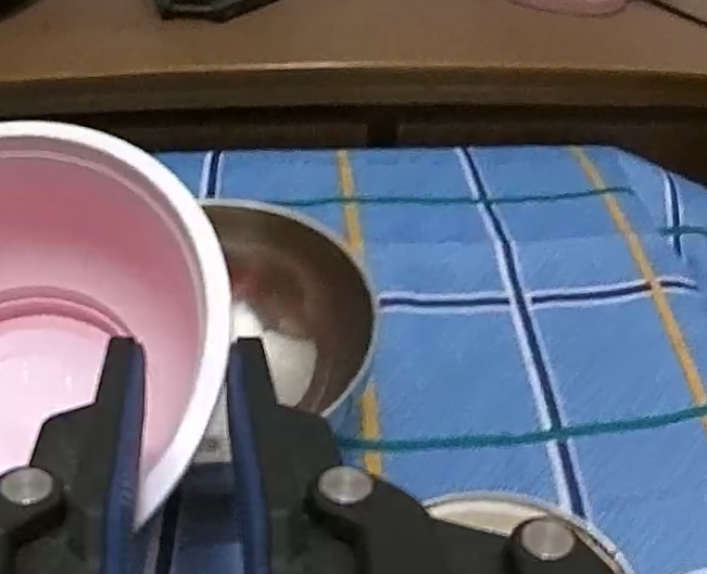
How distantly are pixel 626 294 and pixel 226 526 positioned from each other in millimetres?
227

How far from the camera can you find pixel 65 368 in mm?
168

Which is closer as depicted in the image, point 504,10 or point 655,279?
point 655,279

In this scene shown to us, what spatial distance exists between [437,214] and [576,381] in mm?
128

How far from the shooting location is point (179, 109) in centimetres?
41.5

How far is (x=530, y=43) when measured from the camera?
0.447 m

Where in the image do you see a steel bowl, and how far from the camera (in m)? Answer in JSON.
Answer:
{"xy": [306, 308], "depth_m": 0.263}

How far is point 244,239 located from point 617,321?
0.191 metres

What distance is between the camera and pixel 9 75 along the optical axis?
0.390 meters

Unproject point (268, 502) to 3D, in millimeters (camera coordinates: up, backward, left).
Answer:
(-27, -81, 10)

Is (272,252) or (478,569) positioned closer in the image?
(478,569)

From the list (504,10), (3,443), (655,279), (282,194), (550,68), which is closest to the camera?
(3,443)

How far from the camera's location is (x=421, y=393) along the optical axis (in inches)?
11.33

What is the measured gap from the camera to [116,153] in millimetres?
142

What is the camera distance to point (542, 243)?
356 mm

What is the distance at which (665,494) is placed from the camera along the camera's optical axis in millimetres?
252

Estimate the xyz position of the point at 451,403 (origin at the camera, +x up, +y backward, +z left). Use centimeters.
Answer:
(-5.0, -28.5, -4.4)

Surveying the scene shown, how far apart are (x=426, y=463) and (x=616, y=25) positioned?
0.398 m
